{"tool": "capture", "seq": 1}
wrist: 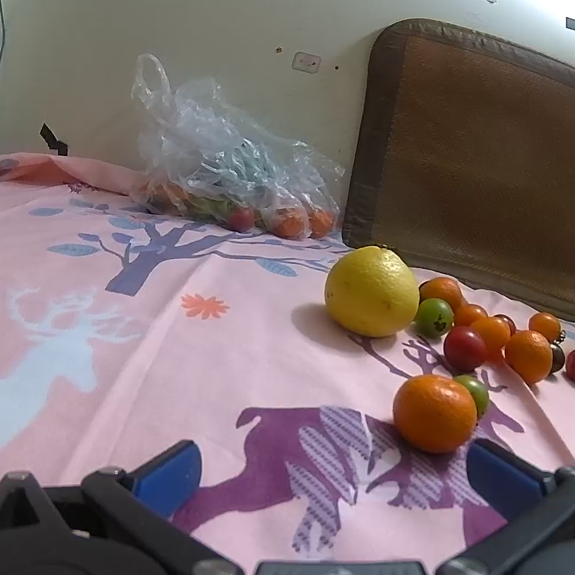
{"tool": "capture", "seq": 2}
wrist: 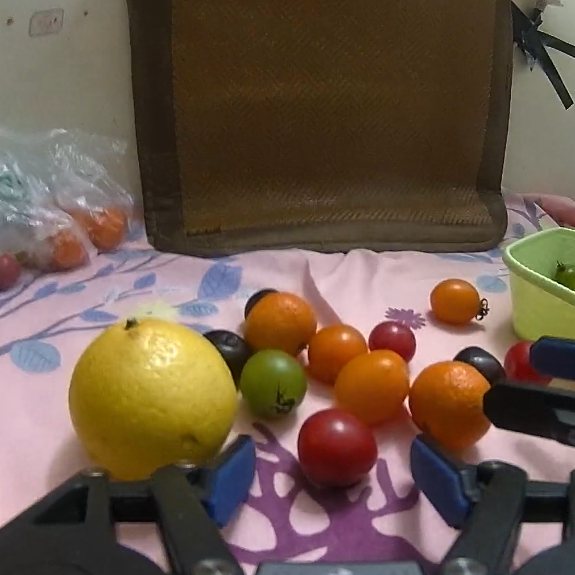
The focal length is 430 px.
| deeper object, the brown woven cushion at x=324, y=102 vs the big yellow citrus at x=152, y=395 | the brown woven cushion |
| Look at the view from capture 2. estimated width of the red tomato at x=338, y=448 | 2.8 centimeters |
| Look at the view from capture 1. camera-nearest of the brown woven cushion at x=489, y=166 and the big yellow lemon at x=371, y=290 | the big yellow lemon |
